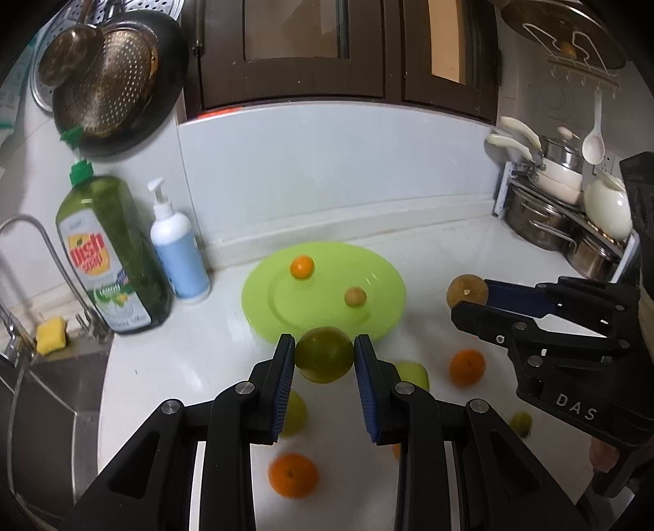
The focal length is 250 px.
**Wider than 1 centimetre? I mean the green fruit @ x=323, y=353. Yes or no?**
yes

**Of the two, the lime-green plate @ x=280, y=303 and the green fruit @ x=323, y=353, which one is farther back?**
the lime-green plate

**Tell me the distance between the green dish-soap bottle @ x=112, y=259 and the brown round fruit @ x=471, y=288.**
~34.8 centimetres

